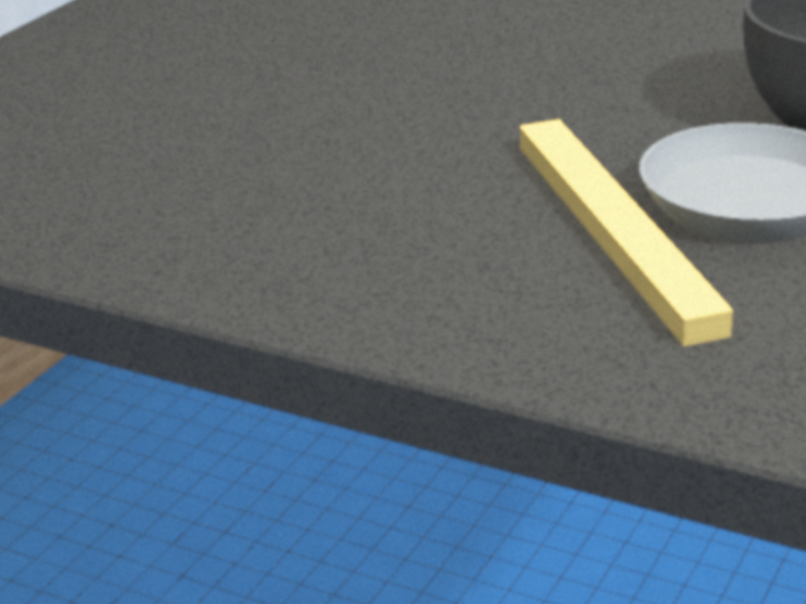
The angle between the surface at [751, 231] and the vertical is 32 degrees.
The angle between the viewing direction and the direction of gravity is 60 degrees.
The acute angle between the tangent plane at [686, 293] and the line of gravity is 90 degrees.
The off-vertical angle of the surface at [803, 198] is 90 degrees.
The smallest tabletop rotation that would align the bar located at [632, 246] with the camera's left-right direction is 75 degrees.
